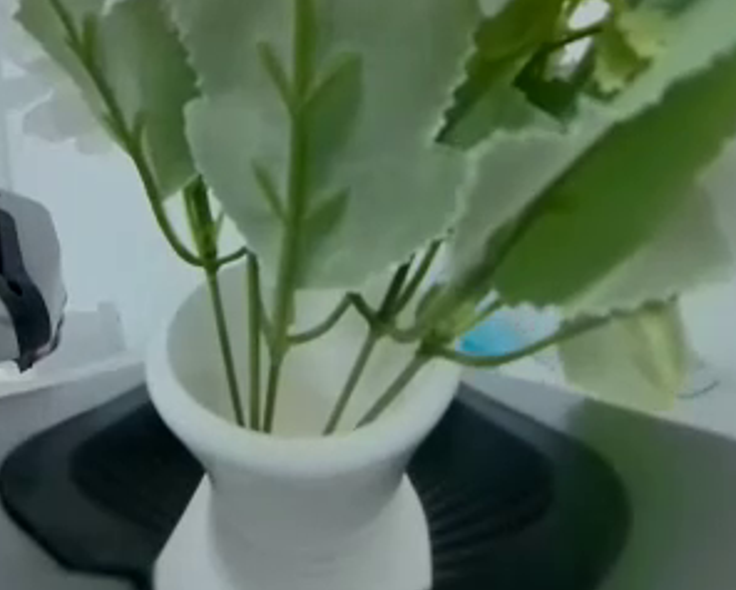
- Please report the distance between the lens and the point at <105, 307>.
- 51.0 cm
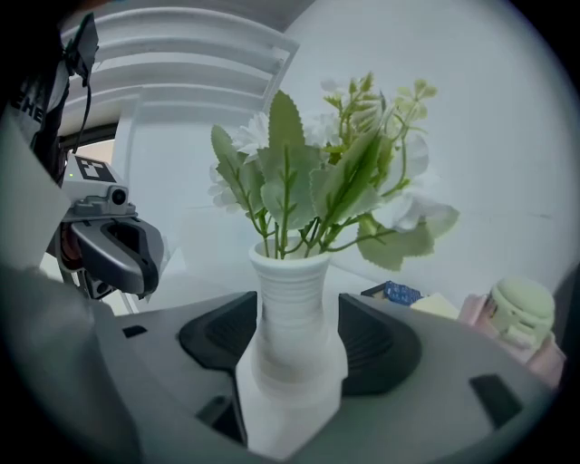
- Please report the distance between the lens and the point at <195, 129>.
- 49.8 cm
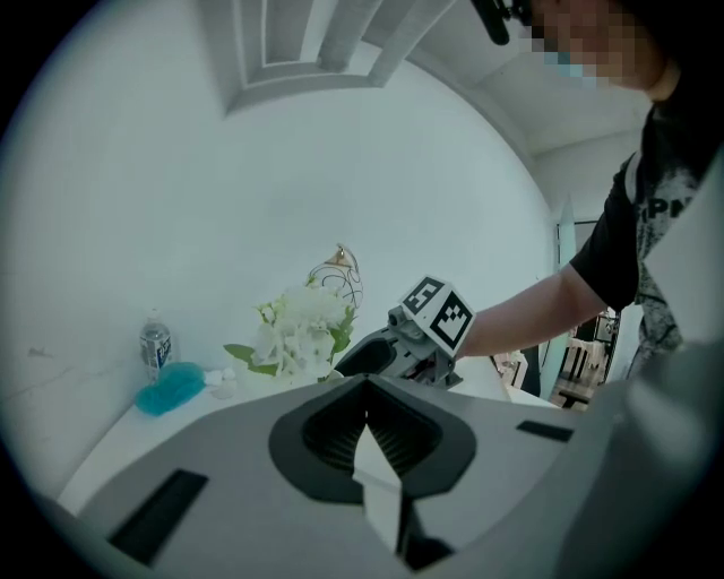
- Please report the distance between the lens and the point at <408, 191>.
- 54.7 cm
